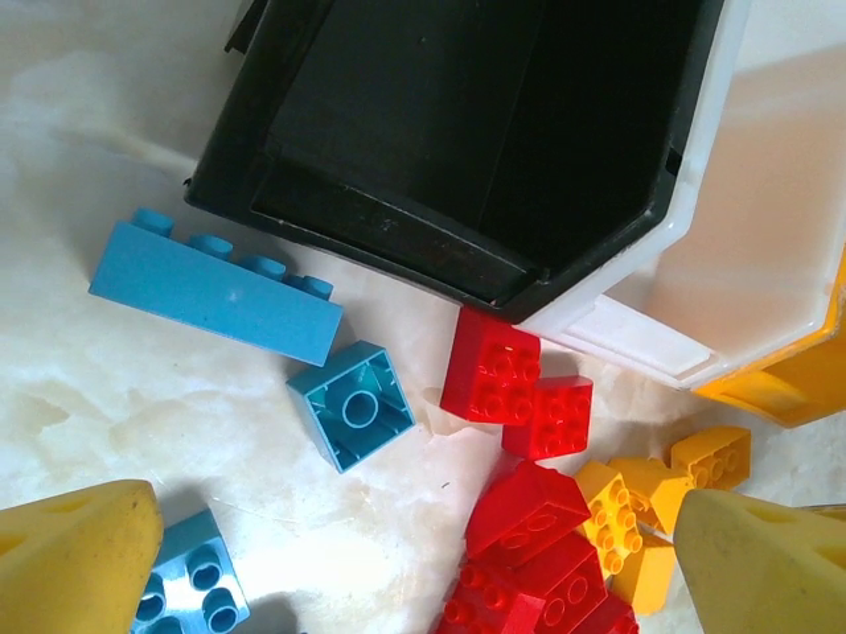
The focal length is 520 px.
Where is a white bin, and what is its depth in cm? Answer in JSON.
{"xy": [754, 198], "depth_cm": 25.3}
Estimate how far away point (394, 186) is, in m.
0.19
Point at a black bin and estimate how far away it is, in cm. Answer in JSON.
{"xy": [463, 119], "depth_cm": 20.3}
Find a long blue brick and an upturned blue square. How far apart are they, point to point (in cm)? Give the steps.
Long blue brick: at (212, 284), depth ≈ 13.5 cm
Upturned blue square: at (350, 406), depth ≈ 17.6 cm
Offset across the image ≈ 4.9 cm
Depth offset = 17.6 - 13.5 = 4.1 cm
Straight-line distance = √(offset across the image² + depth offset²) = √(4.9² + 4.1²) = 6.4 cm
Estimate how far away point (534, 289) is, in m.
0.18
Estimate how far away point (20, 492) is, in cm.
14.5
